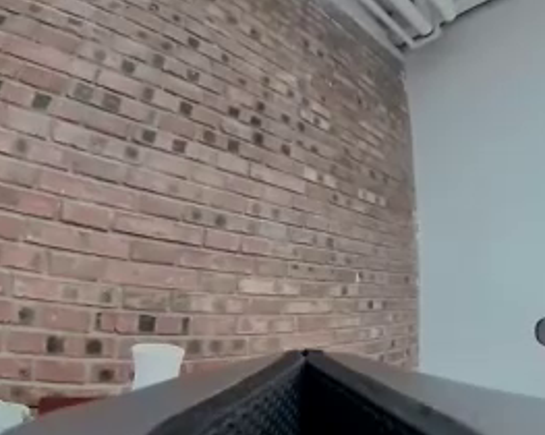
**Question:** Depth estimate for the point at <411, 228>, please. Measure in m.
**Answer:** 1.53

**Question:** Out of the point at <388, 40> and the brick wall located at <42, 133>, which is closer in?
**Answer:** brick wall located at <42, 133>

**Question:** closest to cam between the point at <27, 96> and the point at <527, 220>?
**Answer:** point at <27, 96>

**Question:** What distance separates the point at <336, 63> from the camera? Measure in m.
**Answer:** 1.33

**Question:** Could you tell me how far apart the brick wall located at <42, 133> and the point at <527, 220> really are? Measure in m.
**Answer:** 1.78

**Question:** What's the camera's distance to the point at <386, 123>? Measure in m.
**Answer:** 1.52

